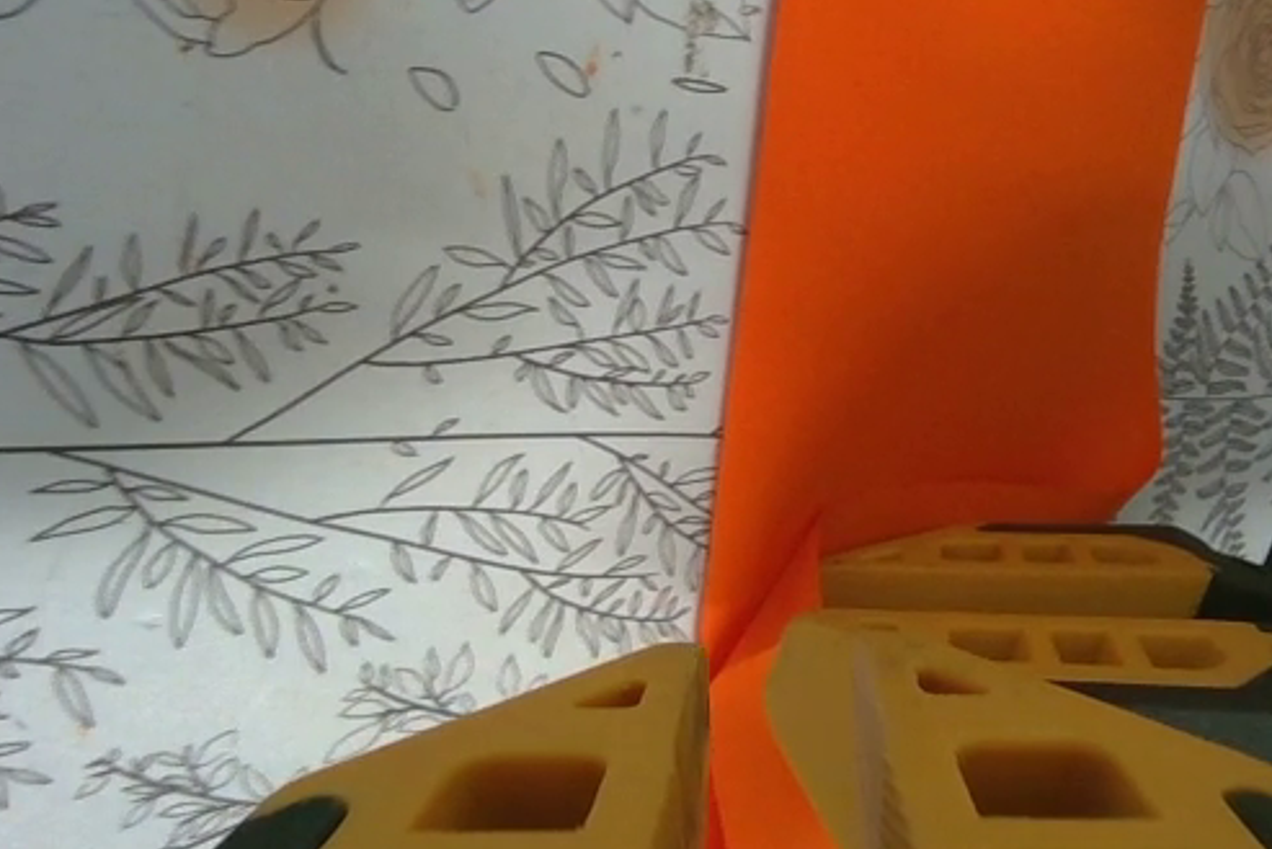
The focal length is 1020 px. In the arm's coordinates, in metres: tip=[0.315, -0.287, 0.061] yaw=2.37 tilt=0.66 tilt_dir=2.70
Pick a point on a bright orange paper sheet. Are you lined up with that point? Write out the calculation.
Bright orange paper sheet: at (992, 16)
Spot straight below the gripper: (553, 503)
Error right in the picture ≈ 0.074 m
Error up in the picture ≈ 0.062 m
Picture right, in the arm's axes = (cos(yaw), sin(yaw)) = (cos(2.37), sin(2.37)) = (-0.717, 0.697)
Picture up, in the arm's axes = (-sin(yaw), cos(yaw)) = (-0.697, -0.717)
Move = error right * picture right + error up * picture up = 0.074 * (-0.717, 0.697) + 0.062 * (-0.697, -0.717) = (-0.096, 0.007) m
Goal = tip + move = (0.315, -0.287) + (-0.096, 0.007) = (0.219, -0.280) m
Length of the move = sqrt((-0.096)^2 + 0.007^2) = 0.096 m
Lined up (within 0.02 m)? 0.096 >= 0.02, so no
